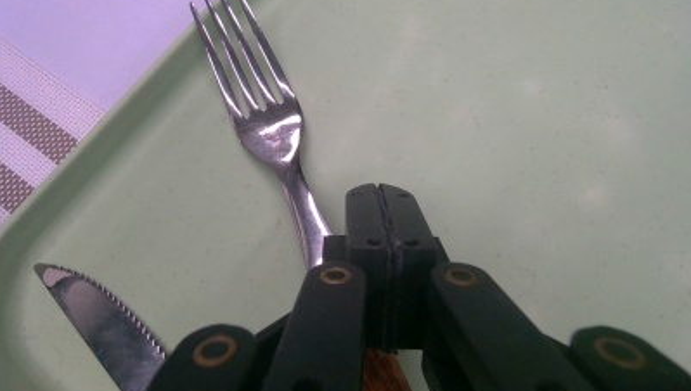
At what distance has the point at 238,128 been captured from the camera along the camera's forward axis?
0.133 meters

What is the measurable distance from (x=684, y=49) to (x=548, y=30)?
0.048m

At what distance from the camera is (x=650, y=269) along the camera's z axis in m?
0.117

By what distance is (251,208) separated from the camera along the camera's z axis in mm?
125

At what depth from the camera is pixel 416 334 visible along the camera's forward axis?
77 mm

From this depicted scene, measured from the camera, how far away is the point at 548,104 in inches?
5.28

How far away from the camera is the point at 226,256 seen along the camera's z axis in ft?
0.395

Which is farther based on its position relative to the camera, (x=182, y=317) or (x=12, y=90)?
(x=12, y=90)

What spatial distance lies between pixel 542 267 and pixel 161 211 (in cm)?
12.5

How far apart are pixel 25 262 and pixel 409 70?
0.479 ft

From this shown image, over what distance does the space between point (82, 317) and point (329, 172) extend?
0.297 ft

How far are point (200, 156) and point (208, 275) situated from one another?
4.2 cm

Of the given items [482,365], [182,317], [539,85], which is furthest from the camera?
[539,85]

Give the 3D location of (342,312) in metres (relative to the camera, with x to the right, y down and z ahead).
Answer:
(-0.001, 0.019, 0.061)

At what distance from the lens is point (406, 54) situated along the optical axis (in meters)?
0.141

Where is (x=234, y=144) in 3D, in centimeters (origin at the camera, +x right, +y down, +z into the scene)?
(-3.9, -1.8, 13.2)

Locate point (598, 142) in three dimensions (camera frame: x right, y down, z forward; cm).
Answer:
(8.6, -1.8, 12.9)

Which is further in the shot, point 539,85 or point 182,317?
point 539,85

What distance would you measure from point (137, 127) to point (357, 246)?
0.100 meters

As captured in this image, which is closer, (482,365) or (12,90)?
(482,365)

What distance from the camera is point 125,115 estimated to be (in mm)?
128

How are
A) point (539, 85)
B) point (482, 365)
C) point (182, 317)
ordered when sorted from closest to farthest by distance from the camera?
point (482, 365) → point (182, 317) → point (539, 85)

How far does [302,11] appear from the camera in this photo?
148 mm
